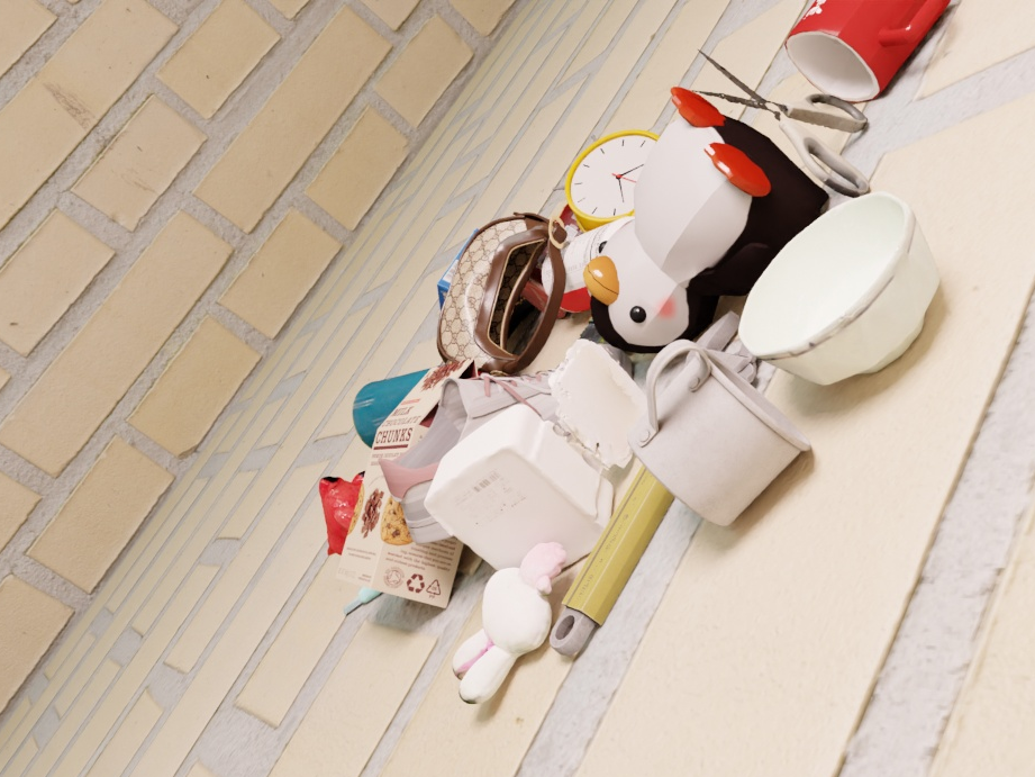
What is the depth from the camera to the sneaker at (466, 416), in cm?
81.9
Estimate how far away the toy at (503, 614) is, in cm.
70.0
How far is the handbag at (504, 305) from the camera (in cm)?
98.0
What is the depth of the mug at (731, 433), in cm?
58.5
